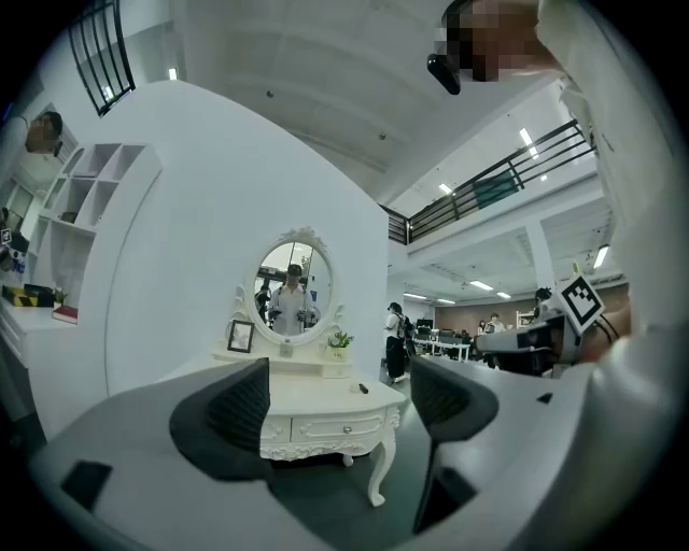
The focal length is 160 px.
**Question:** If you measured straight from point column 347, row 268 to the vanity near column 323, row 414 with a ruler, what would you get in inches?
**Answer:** 33.9 inches

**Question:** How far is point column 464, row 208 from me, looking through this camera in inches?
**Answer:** 113.2 inches

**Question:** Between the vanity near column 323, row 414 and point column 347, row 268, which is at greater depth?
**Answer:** point column 347, row 268

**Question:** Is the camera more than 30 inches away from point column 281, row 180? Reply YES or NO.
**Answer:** YES

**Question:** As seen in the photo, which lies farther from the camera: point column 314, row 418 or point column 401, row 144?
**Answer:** point column 401, row 144

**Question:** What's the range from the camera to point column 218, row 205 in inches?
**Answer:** 32.6 inches

